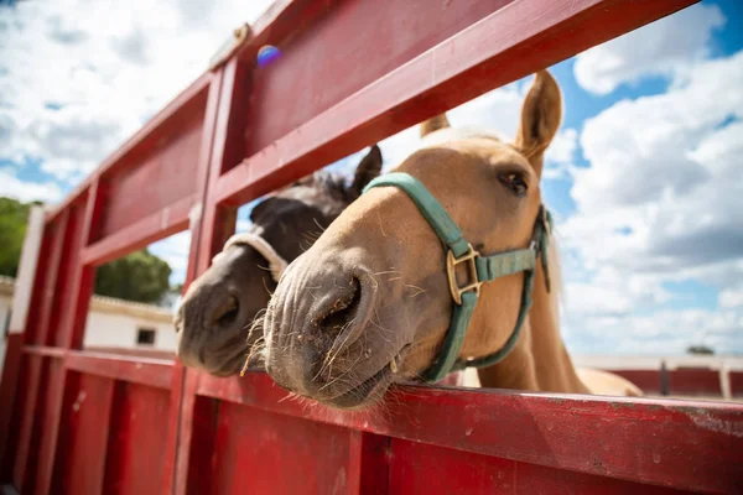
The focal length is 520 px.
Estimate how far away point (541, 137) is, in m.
0.876
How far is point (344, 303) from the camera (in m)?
0.501
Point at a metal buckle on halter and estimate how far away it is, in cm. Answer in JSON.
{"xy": [471, 274], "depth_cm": 66.9}
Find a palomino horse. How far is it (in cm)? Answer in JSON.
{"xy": [417, 280], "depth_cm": 59.8}
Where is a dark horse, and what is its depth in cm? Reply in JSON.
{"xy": [259, 266], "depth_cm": 81.4}
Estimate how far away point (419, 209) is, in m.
0.628
